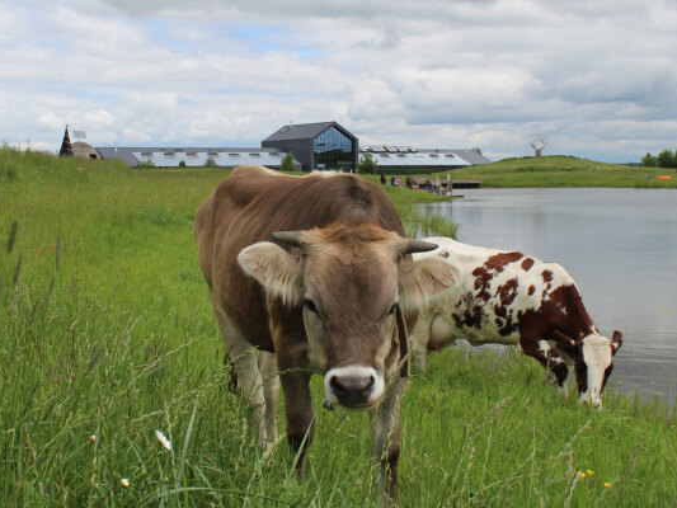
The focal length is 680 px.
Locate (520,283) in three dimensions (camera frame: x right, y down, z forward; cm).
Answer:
(192, 32, 727)

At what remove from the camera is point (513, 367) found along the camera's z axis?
7331mm

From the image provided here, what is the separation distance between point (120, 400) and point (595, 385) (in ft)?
16.9

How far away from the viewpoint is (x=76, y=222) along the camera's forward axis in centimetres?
1161

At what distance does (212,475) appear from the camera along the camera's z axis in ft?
8.02

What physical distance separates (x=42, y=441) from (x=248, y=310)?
196cm

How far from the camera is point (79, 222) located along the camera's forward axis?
1167 cm

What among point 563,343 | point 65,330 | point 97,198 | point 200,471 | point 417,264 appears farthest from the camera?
point 97,198

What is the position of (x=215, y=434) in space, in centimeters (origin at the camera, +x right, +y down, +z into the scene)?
(-49, 71, 268)

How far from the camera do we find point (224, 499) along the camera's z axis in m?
2.32

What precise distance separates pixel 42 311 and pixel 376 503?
1462 millimetres

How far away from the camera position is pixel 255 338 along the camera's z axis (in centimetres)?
414

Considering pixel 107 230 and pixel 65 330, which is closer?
pixel 65 330

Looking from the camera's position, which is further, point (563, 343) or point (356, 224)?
point (563, 343)

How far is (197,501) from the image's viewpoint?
2306mm

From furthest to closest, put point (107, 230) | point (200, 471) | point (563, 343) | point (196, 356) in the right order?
1. point (107, 230)
2. point (563, 343)
3. point (196, 356)
4. point (200, 471)

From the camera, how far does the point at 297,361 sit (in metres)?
3.39

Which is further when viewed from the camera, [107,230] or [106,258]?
[107,230]

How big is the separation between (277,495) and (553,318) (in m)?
5.29

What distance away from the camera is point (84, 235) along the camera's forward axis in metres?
10.8

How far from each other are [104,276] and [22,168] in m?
10.6

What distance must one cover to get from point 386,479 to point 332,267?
1185mm

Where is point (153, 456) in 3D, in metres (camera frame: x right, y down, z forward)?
(-0.58, 0.63, 2.11)
